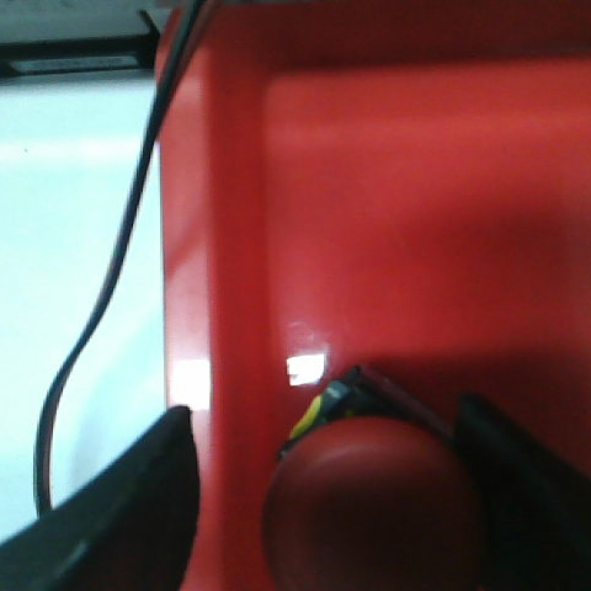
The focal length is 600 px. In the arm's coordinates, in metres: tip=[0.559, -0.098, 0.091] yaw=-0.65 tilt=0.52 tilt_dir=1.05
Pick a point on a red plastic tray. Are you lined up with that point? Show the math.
Red plastic tray: pixel (442, 197)
Spot straight below the gripper: (331, 446)
Offset right in the image ≈ 0.032 m
Offset up in the image ≈ 0.067 m
Image right, in the arm's axes = (cos(yaw), sin(yaw)) = (cos(-0.65), sin(-0.65)) = (0.796, -0.605)
Image up, in the arm's axes = (-sin(yaw), cos(yaw)) = (0.605, 0.796)
Move = offset right · image right + offset up · image up = 0.032 · (0.796, -0.605) + 0.067 · (0.605, 0.796) = (0.066, 0.034) m
Goal = tip + move = (0.559, -0.098) + (0.066, 0.034) = (0.625, -0.064) m
Length of the move = √(0.066² + 0.034²) = 0.074 m
Lined up (within 0.02 m)? 0.074 ≥ 0.02, so no
